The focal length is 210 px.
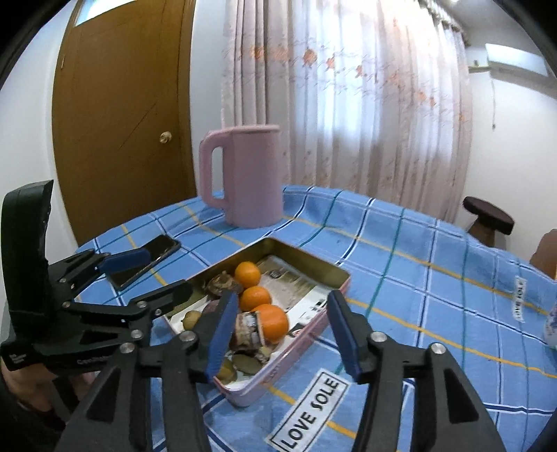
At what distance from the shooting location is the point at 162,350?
7.2 cm

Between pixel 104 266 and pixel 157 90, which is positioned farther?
pixel 157 90

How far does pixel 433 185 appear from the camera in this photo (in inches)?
60.96

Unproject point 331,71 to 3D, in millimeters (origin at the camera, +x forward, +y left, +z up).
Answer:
(879, -278, 920)

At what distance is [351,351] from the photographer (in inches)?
3.04

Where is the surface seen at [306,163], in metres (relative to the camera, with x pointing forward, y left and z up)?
(1.071, -0.135, 0.398)

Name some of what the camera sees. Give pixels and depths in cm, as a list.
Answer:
- oranges (248, 274): 27.8 cm

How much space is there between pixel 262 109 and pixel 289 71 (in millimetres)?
261

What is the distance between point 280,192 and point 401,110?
1.289 metres

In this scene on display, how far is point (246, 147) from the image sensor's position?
38.0cm

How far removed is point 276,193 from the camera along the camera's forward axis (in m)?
0.450

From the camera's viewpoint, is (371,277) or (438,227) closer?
(371,277)

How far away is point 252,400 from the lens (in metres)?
0.152

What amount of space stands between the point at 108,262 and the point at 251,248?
0.201m

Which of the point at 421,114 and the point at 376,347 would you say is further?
the point at 421,114

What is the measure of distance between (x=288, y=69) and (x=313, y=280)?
103.7cm

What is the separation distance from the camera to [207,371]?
6.6 centimetres

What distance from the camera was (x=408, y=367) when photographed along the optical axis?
0.063m
